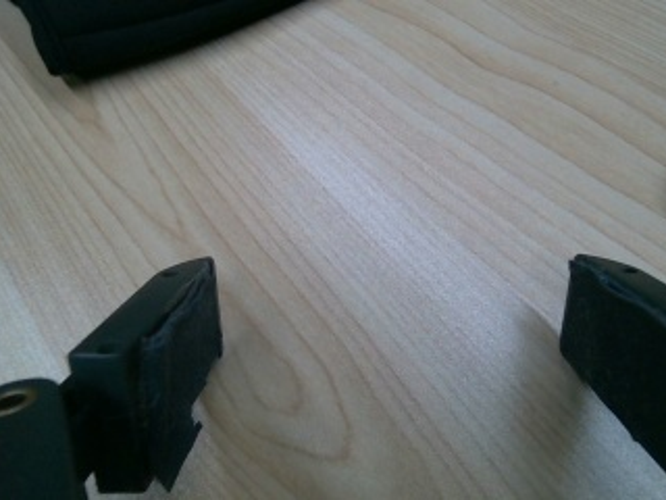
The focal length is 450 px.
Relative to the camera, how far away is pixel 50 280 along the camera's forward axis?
0.113 meters

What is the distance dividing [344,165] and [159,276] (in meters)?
0.063

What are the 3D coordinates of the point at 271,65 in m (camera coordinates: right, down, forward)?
(-0.020, -0.060, 0.148)

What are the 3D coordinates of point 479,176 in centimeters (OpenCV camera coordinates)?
(4.1, -2.0, 12.4)

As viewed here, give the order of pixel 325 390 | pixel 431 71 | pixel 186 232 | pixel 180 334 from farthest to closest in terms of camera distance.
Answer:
pixel 431 71, pixel 186 232, pixel 325 390, pixel 180 334

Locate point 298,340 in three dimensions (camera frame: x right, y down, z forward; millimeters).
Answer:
(-8, 20, 103)

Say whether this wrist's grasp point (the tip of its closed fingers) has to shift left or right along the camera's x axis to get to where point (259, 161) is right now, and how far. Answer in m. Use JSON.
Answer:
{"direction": "left", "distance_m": 0.034}

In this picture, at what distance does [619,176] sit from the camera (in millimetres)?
122

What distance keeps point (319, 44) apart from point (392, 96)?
3.4 centimetres

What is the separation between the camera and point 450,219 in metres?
0.117

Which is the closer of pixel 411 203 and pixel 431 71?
pixel 411 203

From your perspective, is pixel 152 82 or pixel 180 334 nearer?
pixel 180 334

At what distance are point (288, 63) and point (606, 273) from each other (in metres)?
0.116

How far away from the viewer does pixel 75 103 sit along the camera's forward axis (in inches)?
5.63

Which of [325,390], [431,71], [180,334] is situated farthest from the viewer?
[431,71]

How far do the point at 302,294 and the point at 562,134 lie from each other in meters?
0.090

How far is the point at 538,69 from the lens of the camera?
0.144 m

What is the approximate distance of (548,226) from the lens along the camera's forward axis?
11.5 centimetres

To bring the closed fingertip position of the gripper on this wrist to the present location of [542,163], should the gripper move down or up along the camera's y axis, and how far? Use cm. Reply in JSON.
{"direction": "up", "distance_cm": 3.1}

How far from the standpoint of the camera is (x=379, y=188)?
123 mm

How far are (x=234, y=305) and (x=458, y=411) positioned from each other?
5.6cm

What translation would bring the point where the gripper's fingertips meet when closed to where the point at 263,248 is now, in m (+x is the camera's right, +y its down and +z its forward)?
(-0.031, -0.007, 0.003)

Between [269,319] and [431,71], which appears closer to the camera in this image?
[269,319]

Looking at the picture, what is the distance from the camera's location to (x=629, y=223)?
115mm

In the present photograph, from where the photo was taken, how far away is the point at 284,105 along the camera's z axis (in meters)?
0.139

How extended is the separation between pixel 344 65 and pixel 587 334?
0.361 feet

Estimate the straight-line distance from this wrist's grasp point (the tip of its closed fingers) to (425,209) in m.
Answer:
0.022
